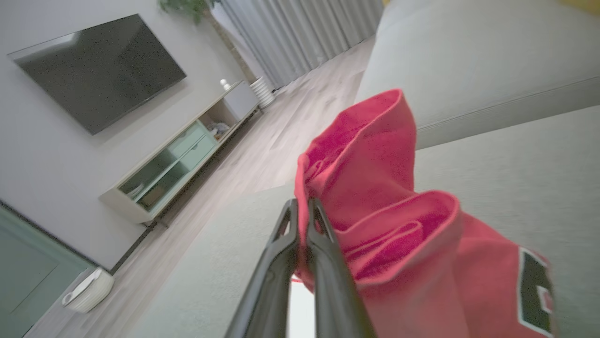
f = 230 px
**Which is nearer to the camera, would you say: the lifted cloth or the TV?**
The lifted cloth

**Give me the width of the TV, please. No need to be exact.**
Approximately 0.73 m

